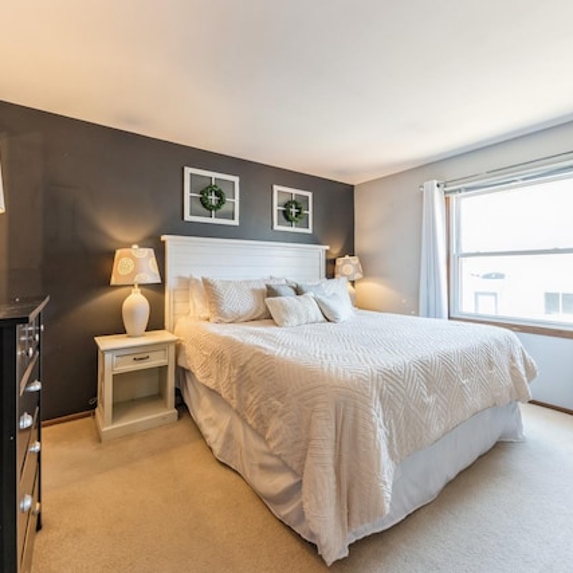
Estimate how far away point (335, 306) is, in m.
2.766
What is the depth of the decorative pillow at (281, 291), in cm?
288.2
